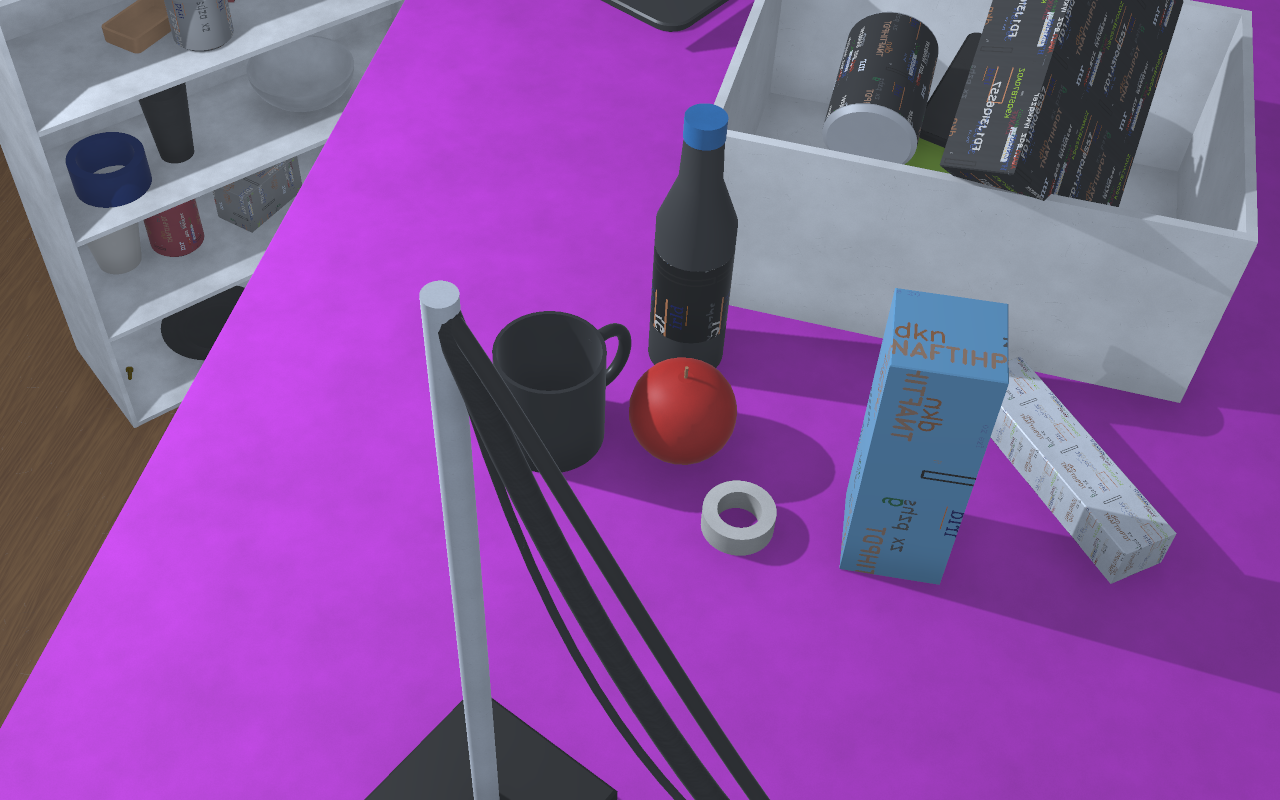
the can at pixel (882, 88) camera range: 1084 millimeters.
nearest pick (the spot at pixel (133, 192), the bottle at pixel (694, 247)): The bottle at pixel (694, 247).
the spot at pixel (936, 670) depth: 954 millimeters.
